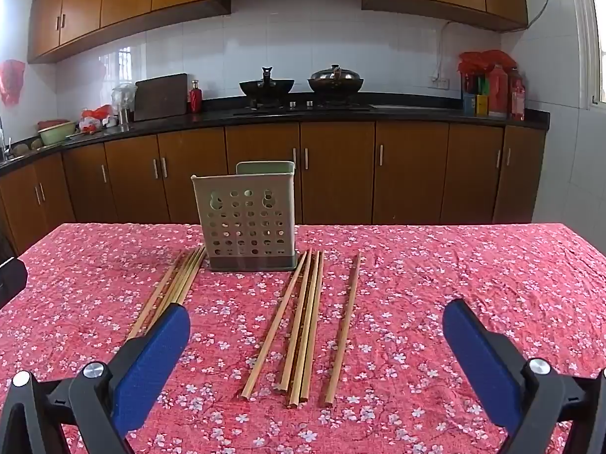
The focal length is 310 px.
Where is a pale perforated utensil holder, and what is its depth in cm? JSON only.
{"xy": [247, 208], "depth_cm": 38.3}
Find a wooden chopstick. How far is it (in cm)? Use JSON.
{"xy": [288, 291], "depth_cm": 37.1}
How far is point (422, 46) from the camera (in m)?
1.787
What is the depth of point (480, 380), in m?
0.073
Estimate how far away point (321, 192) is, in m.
1.581
